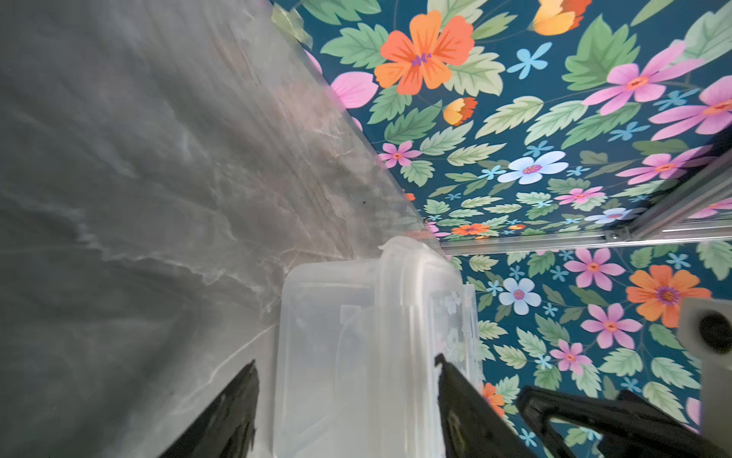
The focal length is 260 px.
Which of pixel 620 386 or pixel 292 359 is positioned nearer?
pixel 292 359

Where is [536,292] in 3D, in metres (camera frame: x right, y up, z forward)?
(0.466, -0.147, 0.650)

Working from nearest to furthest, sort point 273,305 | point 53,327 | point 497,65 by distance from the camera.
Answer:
point 53,327, point 273,305, point 497,65

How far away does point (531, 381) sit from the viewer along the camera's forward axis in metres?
0.61

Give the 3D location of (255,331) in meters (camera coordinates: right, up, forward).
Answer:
(-0.050, -0.048, 0.129)

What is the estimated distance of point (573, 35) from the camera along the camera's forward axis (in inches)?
8.01

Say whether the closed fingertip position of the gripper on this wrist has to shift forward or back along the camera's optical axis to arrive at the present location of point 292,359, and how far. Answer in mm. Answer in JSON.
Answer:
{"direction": "forward", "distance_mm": 42}

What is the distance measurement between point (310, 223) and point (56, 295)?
120mm

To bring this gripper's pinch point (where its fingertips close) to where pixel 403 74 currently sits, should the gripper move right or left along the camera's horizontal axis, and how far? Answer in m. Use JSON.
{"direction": "right", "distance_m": 0.045}

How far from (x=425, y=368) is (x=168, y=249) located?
103mm

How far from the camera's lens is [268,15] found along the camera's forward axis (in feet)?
0.52

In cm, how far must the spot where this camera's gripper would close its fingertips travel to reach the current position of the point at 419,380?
2.4

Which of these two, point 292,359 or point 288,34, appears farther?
point 288,34

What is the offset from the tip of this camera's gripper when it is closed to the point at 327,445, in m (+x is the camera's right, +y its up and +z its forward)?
(-0.012, -0.041, 0.021)

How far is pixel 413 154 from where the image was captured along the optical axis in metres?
0.34

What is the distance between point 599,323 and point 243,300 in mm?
787

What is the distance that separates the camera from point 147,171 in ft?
0.31

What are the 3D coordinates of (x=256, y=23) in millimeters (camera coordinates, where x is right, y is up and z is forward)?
(-57, 113, 149)

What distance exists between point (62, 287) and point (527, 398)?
21.8 cm

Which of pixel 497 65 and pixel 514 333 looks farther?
pixel 514 333

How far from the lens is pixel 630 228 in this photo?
1.791ft

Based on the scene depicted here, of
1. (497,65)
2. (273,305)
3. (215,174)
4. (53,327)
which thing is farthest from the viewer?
(497,65)

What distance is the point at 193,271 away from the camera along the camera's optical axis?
4.12 inches

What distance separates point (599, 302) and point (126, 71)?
84.8 cm

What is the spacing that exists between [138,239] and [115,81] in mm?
51

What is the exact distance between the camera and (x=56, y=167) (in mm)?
73

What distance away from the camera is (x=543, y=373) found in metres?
0.61
